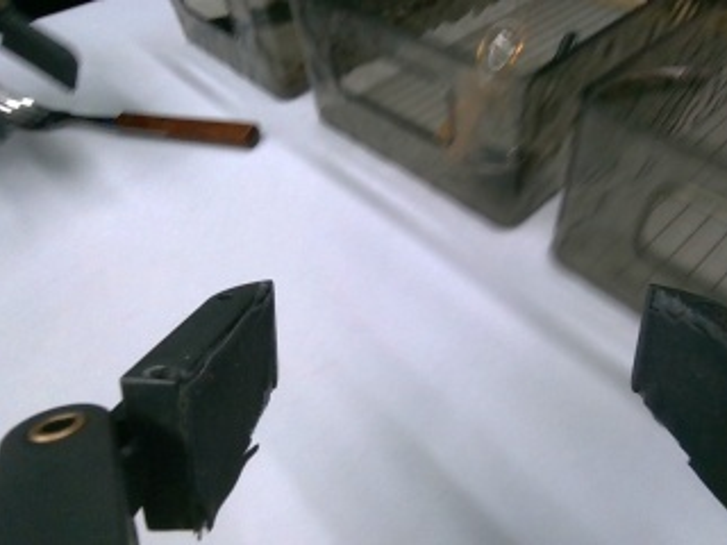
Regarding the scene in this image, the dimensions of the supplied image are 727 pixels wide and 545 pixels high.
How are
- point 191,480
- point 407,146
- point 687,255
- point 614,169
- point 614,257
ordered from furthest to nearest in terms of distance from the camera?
point 407,146 → point 687,255 → point 614,257 → point 614,169 → point 191,480

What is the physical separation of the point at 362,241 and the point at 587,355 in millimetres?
109

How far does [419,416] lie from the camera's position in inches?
6.77

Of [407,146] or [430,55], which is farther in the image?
[407,146]

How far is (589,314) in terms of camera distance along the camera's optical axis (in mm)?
187

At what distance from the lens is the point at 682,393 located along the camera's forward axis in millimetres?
79

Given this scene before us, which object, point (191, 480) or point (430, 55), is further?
point (430, 55)

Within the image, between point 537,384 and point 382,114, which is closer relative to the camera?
point 537,384

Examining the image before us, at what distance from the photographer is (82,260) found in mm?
254

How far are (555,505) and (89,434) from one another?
0.14 m

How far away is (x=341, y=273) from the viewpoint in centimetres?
22.1

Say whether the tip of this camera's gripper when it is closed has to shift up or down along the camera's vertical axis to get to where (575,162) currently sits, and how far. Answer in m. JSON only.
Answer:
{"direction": "up", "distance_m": 0.045}

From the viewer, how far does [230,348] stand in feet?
0.25

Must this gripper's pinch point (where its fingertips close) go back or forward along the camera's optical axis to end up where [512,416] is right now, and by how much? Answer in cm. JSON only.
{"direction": "forward", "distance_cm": 5.5}

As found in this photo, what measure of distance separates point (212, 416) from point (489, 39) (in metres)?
0.35

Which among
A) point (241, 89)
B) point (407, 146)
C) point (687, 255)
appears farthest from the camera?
point (241, 89)

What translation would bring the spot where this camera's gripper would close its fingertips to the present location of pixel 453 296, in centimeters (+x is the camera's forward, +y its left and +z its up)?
(9.2, -1.9, -0.3)

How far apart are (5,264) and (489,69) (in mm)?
249

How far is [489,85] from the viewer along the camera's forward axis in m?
0.18

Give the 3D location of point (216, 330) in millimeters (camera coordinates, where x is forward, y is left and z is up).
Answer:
(77, 22, -9)

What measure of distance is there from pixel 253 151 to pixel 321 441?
183 millimetres

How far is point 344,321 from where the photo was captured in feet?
0.67

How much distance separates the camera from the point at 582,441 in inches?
6.17

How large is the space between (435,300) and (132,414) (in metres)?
0.15

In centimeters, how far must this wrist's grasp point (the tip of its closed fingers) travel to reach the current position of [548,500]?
8.3

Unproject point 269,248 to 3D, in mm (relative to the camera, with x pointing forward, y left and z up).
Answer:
(238, 44, 11)

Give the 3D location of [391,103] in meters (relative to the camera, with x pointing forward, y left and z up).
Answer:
(0.234, -0.014, 0.080)
